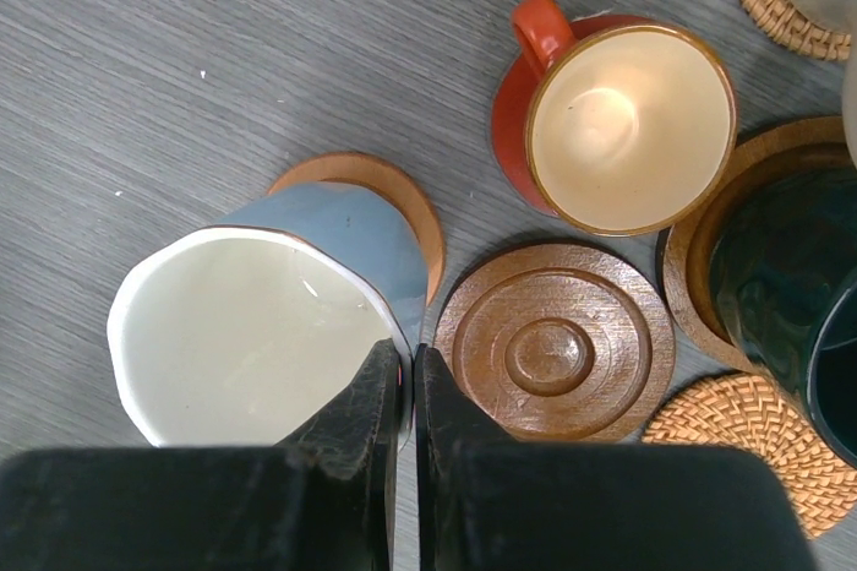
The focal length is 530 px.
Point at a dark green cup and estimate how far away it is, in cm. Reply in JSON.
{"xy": [823, 251], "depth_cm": 15.3}
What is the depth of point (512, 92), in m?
0.21
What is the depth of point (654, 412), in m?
0.26
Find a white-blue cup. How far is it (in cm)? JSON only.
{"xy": [252, 311], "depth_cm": 17.2}
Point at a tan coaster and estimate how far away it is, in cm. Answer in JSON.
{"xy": [729, 411], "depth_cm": 24.8}
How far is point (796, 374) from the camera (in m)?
0.15
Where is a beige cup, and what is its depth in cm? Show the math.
Position in the image: (632, 123)
Edges: (526, 123), (733, 102)
Size in pixels = sqrt((733 - 526)^2 + (123 - 102)^2) = 208 px
Real size ≈ 6.2 cm
Distance from the camera = focal length * real size / size in pixels = 530 * 6.2 / 208 = 15.8 cm
